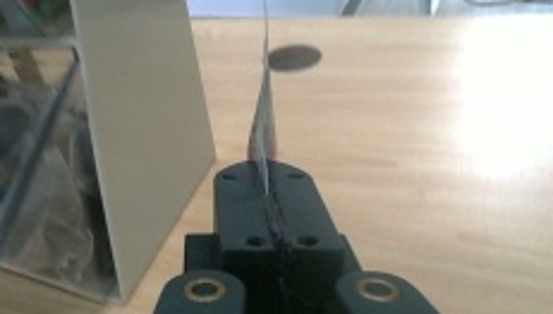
Q1. Could you estimate how far the spot at x=281, y=63 is from the camera?
A1. approximately 44.5 centimeters

Q2. Measure the straight-line distance from the spot at x=53, y=188 to the spot at x=350, y=279.
A2. approximately 16.6 centimeters

Q3. How far does the camera sit from the spot at x=53, y=188?
A3. approximately 20.5 centimeters

Q4. Work out how far the spot at x=353, y=233 is from the camera's viewpoint.
A4. approximately 28.2 centimeters

